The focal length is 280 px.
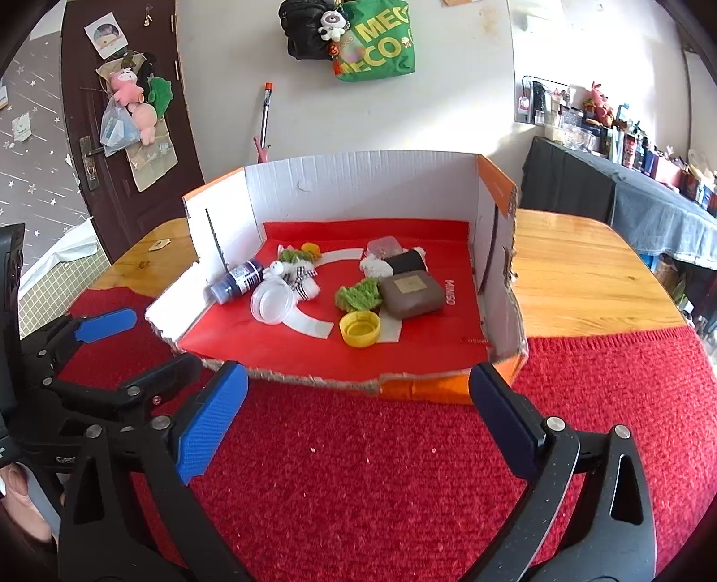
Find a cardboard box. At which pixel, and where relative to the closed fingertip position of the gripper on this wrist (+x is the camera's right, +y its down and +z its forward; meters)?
[430, 390], offset (0.035, 0.015, -0.003)

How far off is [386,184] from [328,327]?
167 millimetres

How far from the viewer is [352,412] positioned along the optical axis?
16.3 cm

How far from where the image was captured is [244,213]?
31.7 centimetres

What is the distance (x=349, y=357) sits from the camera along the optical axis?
19.3 centimetres

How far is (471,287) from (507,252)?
80 millimetres

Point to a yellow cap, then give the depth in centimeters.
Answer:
[360, 328], 21.4 centimeters

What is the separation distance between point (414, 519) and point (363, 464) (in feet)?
0.15

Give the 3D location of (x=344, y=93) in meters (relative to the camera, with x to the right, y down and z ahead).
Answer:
(-0.059, -0.882, 1.050)

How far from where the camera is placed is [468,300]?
228mm

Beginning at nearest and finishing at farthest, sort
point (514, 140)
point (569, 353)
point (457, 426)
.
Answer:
point (457, 426)
point (569, 353)
point (514, 140)

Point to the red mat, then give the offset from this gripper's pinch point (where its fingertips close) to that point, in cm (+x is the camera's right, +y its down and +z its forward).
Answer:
(359, 470), offset (0.0, 6.9, 0.3)

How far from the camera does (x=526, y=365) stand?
17.0 centimetres

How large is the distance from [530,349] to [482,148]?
1218mm

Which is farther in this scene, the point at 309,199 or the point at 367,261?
the point at 309,199

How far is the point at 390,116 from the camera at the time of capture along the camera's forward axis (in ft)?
3.56

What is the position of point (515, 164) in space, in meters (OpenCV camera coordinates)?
(0.760, -0.578, 1.078)

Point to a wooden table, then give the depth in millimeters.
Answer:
[578, 287], 233 millimeters

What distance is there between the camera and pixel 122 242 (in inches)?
38.37

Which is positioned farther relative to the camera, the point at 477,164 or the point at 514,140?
the point at 514,140

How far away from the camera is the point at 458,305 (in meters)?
0.23

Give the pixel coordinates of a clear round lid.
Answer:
[272,303]

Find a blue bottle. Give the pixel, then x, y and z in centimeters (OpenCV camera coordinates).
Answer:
(238, 281), at (-11.8, -0.4, 25.6)
